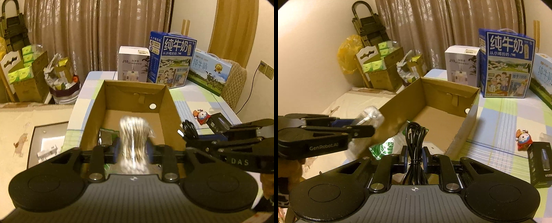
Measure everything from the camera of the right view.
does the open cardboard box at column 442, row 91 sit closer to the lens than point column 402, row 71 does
yes
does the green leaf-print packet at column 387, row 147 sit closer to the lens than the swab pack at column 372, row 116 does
no
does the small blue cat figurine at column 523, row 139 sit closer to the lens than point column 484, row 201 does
no
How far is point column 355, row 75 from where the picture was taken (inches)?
approx. 60.9 in
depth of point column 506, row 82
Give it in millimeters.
approx. 406 mm
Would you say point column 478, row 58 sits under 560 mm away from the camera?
yes
